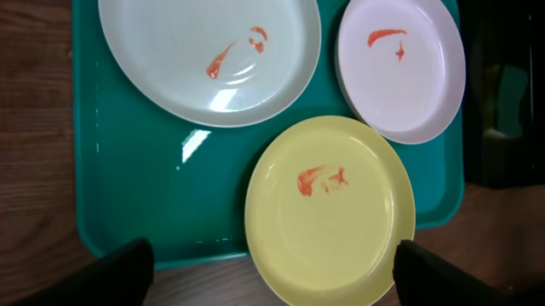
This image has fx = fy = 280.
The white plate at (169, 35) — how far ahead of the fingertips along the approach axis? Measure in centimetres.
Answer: 18.1
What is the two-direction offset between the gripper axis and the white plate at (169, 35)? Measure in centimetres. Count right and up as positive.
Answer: (-8.8, 6.0)
